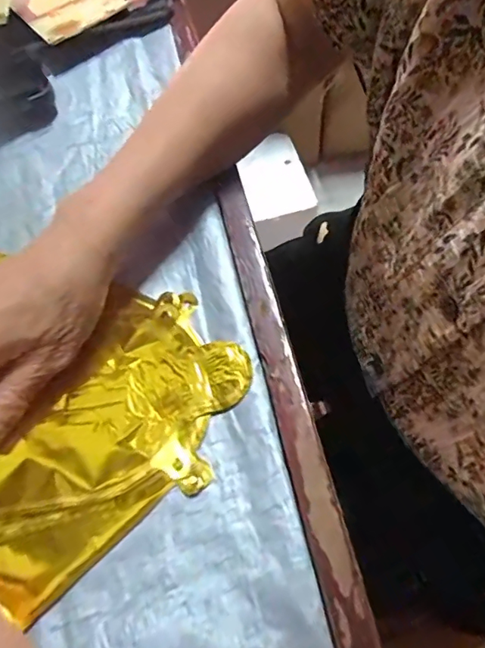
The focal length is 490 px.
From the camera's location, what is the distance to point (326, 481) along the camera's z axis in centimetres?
26.9

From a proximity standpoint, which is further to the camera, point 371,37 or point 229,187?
point 229,187

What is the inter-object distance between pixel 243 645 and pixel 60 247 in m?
0.231

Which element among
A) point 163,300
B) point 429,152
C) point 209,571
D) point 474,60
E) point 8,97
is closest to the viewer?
point 474,60

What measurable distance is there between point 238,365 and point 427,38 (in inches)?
8.04

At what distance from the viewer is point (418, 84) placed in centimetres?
23.5

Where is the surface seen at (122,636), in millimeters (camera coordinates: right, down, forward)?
(-59, 155, 265)

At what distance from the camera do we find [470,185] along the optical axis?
21.0 centimetres

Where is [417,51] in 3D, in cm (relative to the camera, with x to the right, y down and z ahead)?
(8.6, -13.4, 22.4)

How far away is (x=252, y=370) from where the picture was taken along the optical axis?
0.300 metres

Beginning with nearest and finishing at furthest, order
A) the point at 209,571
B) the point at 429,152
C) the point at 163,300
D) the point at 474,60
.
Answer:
the point at 474,60, the point at 429,152, the point at 209,571, the point at 163,300

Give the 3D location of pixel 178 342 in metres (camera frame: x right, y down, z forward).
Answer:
(-0.041, 0.011, 0.320)

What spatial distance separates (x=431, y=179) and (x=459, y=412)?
0.405 ft

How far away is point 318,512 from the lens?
0.866 ft

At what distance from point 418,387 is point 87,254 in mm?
212

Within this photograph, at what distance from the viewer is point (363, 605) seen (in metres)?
0.246

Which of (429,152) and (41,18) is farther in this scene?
(41,18)

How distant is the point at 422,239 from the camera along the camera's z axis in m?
0.245

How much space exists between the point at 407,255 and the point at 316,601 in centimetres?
18.2

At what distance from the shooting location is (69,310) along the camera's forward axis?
0.294m

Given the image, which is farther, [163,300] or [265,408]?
[163,300]

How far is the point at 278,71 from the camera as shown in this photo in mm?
323

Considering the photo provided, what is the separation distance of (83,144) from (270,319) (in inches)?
8.85
